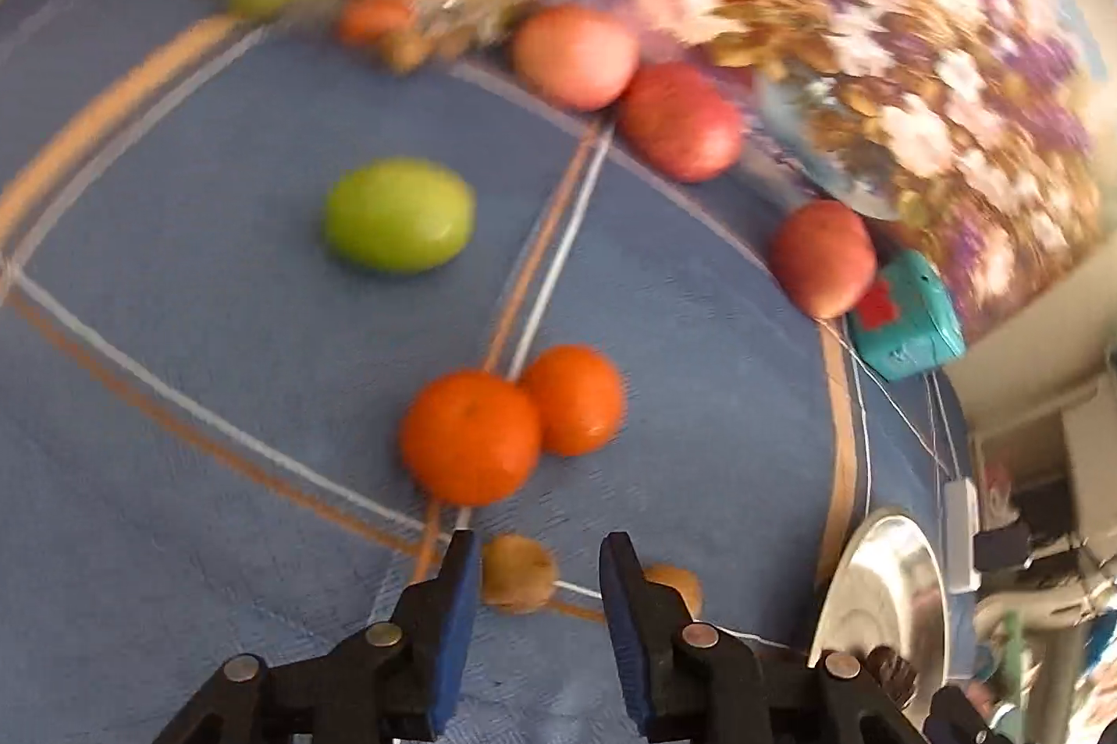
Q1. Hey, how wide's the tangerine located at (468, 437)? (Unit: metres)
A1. 0.039 metres.

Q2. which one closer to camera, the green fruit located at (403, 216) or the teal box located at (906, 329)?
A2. The green fruit.

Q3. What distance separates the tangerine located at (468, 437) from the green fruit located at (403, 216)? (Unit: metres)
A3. 0.075 metres.

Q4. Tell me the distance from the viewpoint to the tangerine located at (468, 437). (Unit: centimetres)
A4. 12.5 centimetres.

